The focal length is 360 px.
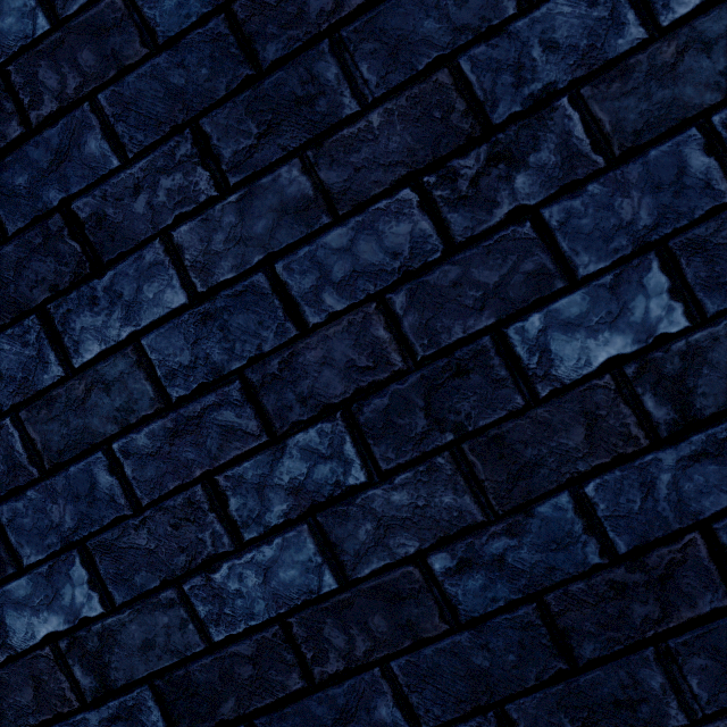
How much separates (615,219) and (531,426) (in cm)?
47

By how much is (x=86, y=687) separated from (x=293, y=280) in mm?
1146

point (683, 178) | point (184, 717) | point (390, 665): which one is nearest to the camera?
point (683, 178)

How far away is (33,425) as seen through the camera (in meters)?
0.91

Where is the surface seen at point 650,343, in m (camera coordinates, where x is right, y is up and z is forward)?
(0.60, 0.04, 0.76)

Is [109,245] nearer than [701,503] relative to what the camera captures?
No

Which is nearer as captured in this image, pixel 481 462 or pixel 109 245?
pixel 481 462

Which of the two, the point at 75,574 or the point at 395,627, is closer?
the point at 395,627

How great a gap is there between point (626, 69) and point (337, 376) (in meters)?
0.88

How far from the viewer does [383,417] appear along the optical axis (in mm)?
821

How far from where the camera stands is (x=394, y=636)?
833mm

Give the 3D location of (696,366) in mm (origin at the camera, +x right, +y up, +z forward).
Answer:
(690, -6, 752)

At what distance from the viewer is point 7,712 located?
0.94 meters

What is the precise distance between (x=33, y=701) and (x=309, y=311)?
4.03ft

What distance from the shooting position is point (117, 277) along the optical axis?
878mm

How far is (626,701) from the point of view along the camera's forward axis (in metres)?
0.78

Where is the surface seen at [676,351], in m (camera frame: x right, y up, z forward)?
(0.65, 0.02, 0.76)

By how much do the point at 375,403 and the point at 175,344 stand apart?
497mm

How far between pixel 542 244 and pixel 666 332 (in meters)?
0.31

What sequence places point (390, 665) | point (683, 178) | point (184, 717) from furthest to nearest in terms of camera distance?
point (184, 717)
point (390, 665)
point (683, 178)

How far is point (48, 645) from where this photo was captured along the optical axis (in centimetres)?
92

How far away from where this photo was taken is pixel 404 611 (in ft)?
2.72

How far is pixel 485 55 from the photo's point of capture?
2.55 feet
